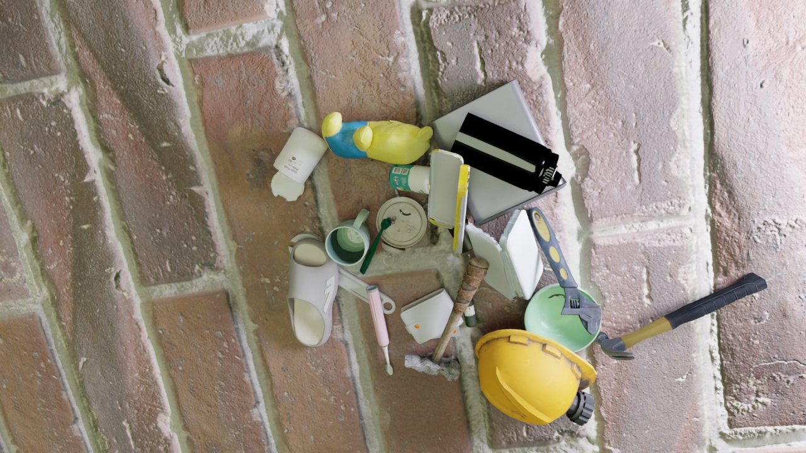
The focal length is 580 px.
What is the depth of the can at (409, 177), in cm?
115.6
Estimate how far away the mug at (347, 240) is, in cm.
119.5
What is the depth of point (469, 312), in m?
1.231
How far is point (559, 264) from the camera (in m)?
1.126
